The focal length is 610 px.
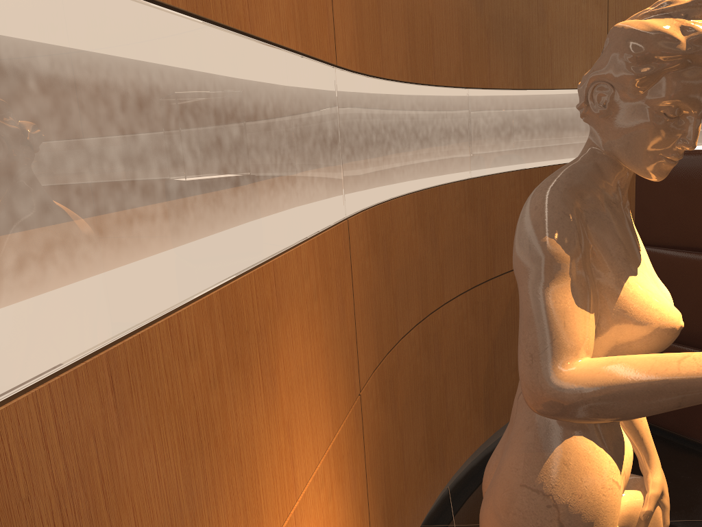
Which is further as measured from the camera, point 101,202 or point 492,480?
point 492,480

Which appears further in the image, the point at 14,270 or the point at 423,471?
the point at 423,471

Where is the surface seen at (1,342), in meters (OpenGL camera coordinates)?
(-0.32, -0.07, -0.55)

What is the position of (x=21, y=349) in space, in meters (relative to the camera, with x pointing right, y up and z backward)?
(-0.31, -0.08, -0.57)

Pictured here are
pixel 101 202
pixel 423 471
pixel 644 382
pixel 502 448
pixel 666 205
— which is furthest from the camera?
pixel 666 205

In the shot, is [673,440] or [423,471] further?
[673,440]

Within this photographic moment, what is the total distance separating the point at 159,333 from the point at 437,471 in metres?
2.13

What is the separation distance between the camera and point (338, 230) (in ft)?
5.20

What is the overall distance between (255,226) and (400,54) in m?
1.31

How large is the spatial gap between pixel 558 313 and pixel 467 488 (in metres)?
2.28

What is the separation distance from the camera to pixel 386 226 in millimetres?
2065

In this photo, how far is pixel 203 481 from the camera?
2.91ft

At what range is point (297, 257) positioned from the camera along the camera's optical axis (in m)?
1.29

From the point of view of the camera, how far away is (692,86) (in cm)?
88

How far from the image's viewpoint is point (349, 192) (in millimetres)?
1718

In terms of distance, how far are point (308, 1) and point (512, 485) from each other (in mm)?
1097

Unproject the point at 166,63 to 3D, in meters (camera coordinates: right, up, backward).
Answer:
(-0.25, 0.27, -0.82)

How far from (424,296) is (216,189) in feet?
5.25

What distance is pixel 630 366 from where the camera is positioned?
0.80 meters

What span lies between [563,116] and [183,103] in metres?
2.94

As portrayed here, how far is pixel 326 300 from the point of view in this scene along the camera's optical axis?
58.2 inches

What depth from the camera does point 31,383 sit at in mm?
585

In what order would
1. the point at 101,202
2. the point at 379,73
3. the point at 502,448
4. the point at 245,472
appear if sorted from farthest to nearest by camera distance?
the point at 379,73, the point at 502,448, the point at 245,472, the point at 101,202
